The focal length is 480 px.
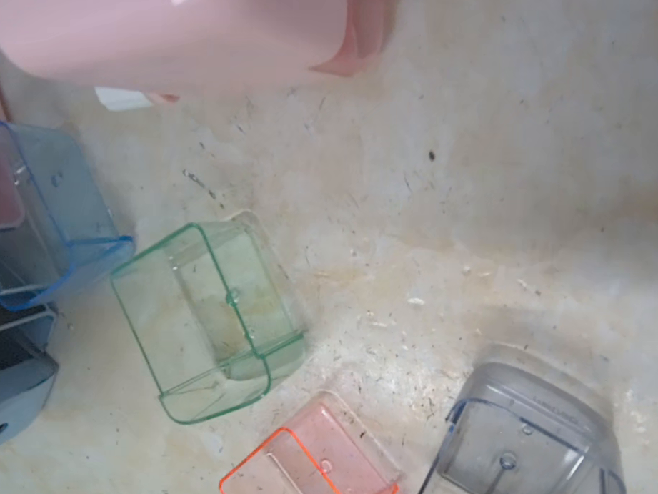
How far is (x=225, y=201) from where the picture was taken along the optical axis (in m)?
0.198

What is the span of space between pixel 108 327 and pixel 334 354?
0.389 feet

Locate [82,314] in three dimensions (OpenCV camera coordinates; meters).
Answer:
(-0.116, 0.033, 0.250)

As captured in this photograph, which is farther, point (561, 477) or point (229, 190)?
point (229, 190)

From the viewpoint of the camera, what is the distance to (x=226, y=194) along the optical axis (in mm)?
197

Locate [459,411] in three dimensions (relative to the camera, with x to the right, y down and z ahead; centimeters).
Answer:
(4.7, 5.6, 16.3)

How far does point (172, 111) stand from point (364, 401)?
126 millimetres

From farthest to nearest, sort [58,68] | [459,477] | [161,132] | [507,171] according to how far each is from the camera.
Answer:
1. [161,132]
2. [459,477]
3. [507,171]
4. [58,68]

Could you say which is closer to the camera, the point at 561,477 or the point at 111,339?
the point at 561,477

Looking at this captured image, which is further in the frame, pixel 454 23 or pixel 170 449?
pixel 170 449

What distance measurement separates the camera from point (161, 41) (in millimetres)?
106

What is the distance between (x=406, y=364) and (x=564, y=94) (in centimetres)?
9.8

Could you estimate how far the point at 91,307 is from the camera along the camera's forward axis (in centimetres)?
24.5

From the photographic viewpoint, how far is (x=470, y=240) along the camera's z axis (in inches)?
6.12

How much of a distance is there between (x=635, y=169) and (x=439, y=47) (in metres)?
0.066

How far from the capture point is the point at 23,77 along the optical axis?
0.232 meters

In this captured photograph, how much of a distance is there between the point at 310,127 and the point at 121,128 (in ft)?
0.274

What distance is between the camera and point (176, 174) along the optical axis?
0.676 ft

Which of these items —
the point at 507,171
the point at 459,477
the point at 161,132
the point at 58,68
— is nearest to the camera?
the point at 58,68

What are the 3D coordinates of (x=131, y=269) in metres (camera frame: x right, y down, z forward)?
(-0.084, 0.012, 0.228)

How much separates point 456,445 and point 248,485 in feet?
0.358

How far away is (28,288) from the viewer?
225 millimetres

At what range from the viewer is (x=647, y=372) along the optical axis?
0.446 feet
